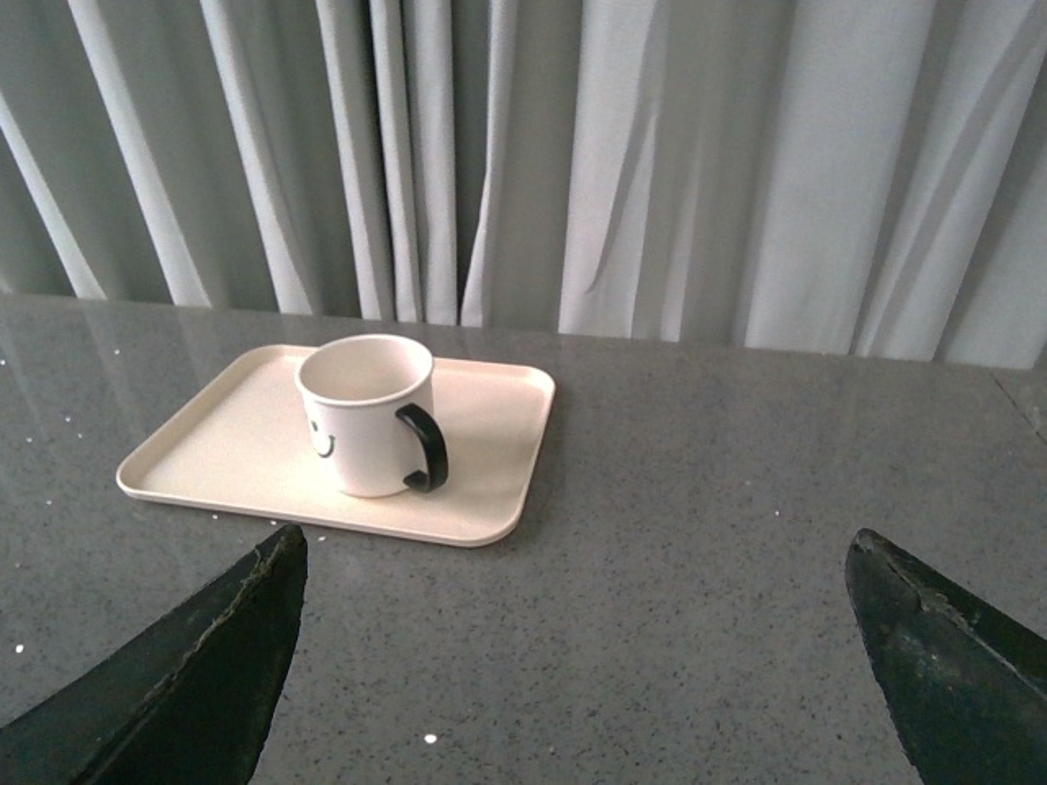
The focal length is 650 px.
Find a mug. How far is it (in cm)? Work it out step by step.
Pixel: (365, 385)
Edges: (359, 335), (382, 494)
Size in the image = √((382 − 359)² + (494 − 335)²) = 161 px
Physical size ≈ 11.9 cm
Depth = focal length × physical size ÷ size in the image = 650 × 11.9 ÷ 161 = 48.0 cm
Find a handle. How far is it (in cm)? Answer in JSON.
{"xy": [427, 481], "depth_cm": 43.6}
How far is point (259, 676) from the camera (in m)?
0.08
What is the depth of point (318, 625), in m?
0.38
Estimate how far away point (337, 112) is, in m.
0.60
